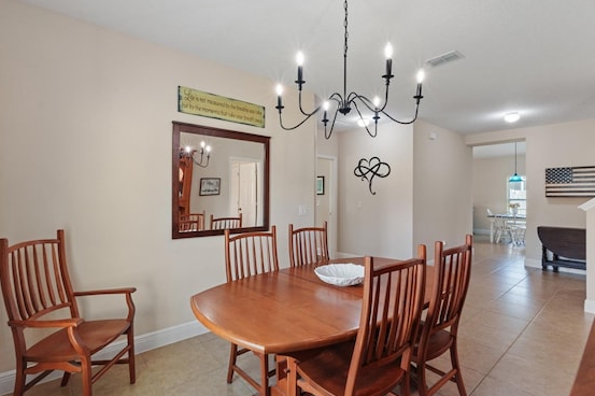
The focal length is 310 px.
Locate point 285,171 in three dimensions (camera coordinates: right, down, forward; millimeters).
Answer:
(-131, -292, 3452)

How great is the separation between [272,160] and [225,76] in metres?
0.93

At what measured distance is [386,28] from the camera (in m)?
2.33

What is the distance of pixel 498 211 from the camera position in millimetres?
9678

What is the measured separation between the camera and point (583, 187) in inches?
193

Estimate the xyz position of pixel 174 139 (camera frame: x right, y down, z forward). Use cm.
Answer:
(-105, -50, 267)

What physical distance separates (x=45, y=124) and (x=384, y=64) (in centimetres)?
275

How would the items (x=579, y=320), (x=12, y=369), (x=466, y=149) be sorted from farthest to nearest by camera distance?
(x=466, y=149), (x=579, y=320), (x=12, y=369)

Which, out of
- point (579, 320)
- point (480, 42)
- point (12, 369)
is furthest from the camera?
point (579, 320)

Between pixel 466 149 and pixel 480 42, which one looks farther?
pixel 466 149

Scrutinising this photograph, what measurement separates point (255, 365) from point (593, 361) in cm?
196

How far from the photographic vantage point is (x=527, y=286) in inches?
165

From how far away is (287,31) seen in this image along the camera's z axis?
7.83 feet

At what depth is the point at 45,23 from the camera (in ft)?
7.08

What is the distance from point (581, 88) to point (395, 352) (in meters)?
4.07

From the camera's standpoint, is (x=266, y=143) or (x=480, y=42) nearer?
(x=480, y=42)

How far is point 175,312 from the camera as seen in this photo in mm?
2692

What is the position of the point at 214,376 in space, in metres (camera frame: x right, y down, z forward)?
(-0.58, 1.25, 2.16)

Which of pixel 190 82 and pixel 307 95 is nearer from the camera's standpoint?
pixel 190 82

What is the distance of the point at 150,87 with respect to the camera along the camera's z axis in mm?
2565

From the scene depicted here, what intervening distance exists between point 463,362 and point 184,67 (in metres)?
3.31

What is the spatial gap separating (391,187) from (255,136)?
2.83 m

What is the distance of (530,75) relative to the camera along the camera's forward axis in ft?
10.4
